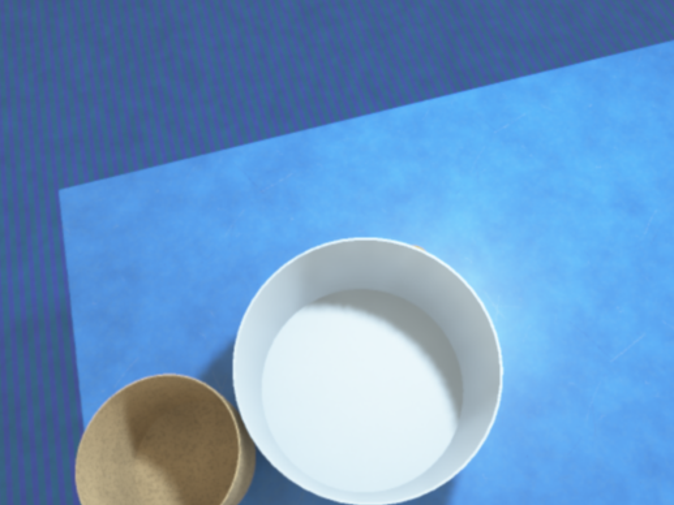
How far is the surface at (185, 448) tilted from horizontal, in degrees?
0°
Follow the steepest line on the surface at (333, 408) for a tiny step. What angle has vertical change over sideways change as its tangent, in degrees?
0°
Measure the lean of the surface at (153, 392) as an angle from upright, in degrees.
1°
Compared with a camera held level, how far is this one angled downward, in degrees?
66°
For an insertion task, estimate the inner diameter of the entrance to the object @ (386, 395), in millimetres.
247 mm
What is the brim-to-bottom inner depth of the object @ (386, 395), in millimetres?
129 mm
